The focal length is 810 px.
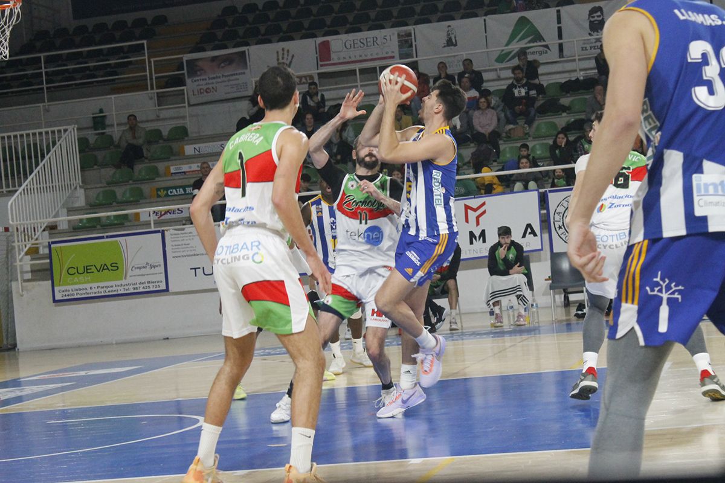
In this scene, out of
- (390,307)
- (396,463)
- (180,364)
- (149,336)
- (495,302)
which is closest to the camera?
(396,463)

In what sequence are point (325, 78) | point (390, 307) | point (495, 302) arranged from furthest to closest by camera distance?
point (325, 78) > point (495, 302) > point (390, 307)

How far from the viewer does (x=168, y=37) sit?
23.1 meters

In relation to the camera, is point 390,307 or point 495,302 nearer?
point 390,307

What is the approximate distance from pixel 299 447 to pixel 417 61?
1586 centimetres

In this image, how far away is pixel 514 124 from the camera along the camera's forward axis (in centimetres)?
1720

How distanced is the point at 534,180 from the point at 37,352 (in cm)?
975

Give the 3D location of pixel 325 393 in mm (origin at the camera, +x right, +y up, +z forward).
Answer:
(-317, -1317, 7012)

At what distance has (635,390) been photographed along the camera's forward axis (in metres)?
2.15

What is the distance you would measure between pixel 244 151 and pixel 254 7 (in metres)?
20.1

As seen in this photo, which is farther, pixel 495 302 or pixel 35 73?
pixel 35 73

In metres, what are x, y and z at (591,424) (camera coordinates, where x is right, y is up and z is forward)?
(1.33, -1.06, 4.69)

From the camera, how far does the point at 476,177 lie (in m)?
14.6

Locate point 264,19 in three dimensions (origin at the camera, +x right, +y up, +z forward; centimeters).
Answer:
(-271, 616, 2245)

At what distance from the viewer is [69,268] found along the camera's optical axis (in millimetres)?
15484

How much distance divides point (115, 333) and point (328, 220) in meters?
8.54

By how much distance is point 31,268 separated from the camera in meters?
16.3

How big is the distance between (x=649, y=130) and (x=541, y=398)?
3.66 m

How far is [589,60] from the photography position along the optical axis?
18453mm

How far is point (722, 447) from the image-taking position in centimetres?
396

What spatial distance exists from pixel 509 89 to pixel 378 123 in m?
11.9

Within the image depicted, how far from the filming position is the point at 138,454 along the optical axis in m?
5.01

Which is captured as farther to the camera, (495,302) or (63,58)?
(63,58)
